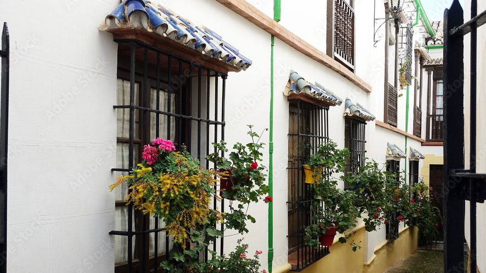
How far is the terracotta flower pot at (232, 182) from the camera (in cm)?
391.0
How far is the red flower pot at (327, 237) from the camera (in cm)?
646.5
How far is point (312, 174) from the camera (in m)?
6.29
